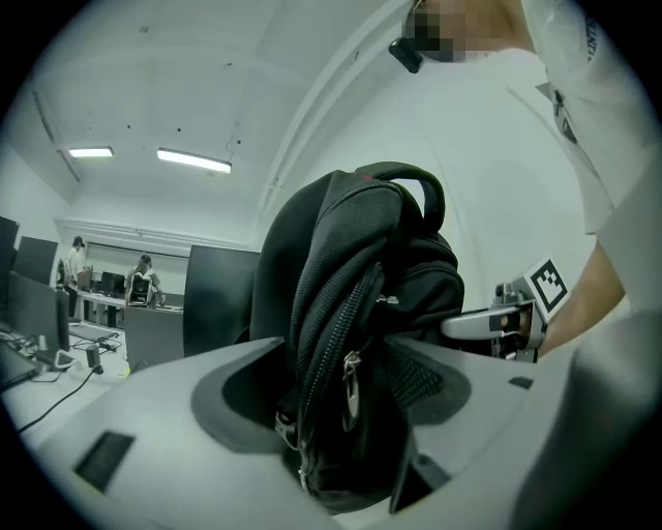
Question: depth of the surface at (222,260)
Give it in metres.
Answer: 0.41 m

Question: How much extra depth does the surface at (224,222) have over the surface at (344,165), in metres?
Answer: 1.32 m

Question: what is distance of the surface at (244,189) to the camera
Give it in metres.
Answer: 2.56 m

